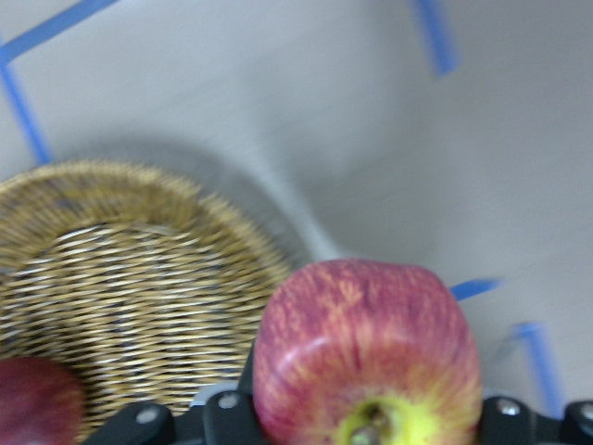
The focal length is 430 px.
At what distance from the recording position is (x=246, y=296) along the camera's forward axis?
255mm

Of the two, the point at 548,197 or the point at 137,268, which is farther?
the point at 137,268

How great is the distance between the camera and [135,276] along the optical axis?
0.260 m

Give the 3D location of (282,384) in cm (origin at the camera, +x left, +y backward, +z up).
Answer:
(0.5, -10.5, -3.9)

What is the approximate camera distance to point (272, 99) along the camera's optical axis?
0.237 meters

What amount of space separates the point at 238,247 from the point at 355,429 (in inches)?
6.09

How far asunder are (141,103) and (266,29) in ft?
0.267

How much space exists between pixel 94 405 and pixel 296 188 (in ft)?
0.591

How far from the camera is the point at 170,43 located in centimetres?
23.7

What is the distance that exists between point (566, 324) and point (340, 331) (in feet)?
0.675

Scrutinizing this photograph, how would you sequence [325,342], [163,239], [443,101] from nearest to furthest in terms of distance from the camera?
[325,342] < [443,101] < [163,239]

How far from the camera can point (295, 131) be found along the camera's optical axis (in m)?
0.240

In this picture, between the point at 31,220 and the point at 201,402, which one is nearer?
the point at 201,402

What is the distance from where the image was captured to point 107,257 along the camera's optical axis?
25.8 centimetres

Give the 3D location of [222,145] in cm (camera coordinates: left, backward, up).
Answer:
(4.6, -24.4, 4.4)

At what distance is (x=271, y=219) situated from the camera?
251mm

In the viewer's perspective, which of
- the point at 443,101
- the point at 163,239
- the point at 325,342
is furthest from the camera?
the point at 163,239

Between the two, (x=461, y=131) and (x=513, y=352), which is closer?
(x=461, y=131)

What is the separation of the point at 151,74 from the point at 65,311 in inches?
6.01

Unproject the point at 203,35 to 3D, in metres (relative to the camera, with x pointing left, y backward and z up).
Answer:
(0.055, -0.234, 0.101)

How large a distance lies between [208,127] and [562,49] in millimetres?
190

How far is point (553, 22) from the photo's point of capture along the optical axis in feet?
0.714

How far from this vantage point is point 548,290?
24.7 cm
